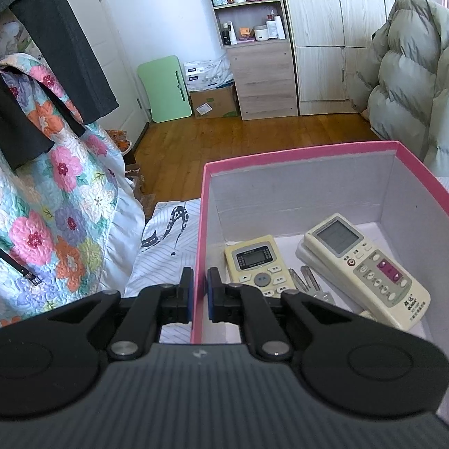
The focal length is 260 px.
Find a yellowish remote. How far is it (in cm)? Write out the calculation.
Pixel: (259, 264)
Opposite edges: (230, 278), (284, 263)
Apparent size = sqrt((284 - 230)^2 + (278 - 263)^2) = 56 px
Physical size ≈ 5.5 cm
Depth = focal length * physical size / apparent size = 260 * 5.5 / 56 = 25.5 cm
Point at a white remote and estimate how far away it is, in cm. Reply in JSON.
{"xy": [300, 250], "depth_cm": 25.0}
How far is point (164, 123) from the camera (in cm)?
227.3
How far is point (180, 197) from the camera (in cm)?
144.2
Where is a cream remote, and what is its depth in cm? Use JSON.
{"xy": [364, 269], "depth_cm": 18.9}
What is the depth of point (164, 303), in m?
0.092
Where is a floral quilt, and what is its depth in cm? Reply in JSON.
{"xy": [33, 221], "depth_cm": 61.4}
